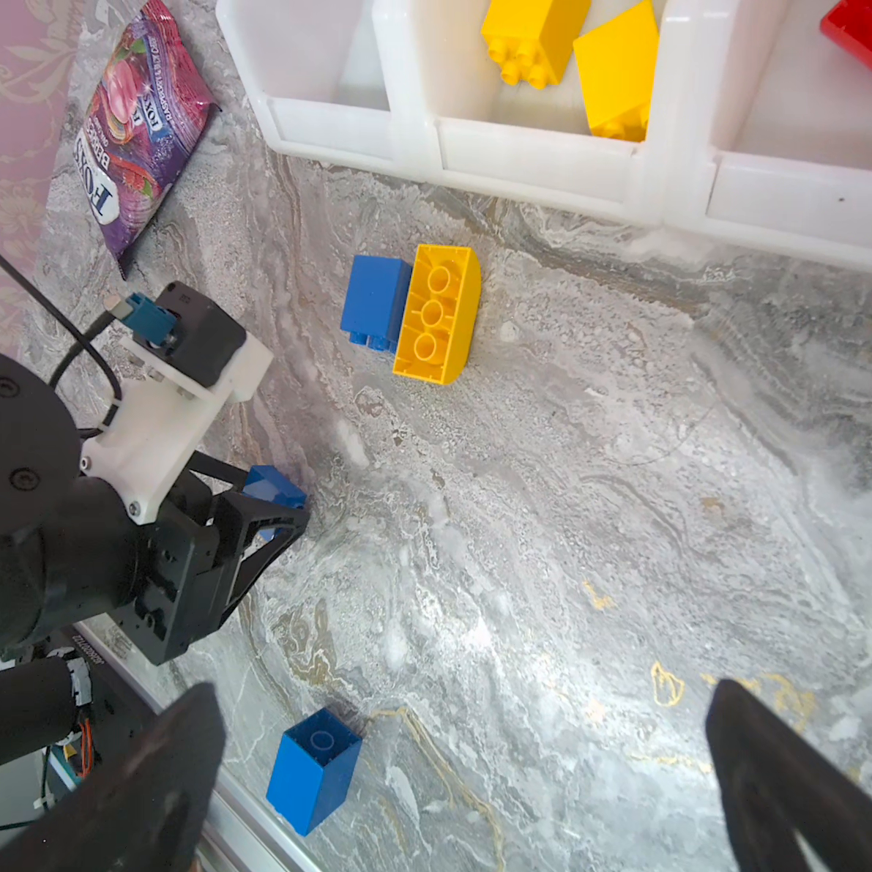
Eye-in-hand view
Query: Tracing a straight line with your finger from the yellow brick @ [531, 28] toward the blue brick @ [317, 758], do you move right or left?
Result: left
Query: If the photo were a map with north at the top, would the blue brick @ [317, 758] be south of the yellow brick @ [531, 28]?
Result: yes
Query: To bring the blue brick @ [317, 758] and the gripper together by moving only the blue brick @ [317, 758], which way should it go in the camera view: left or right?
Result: right
